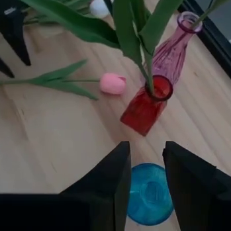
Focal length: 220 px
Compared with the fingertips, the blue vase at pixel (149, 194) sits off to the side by 1.3 cm to the right.
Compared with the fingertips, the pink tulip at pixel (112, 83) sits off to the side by 3.8 cm to the left.
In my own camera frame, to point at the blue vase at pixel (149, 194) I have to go down.
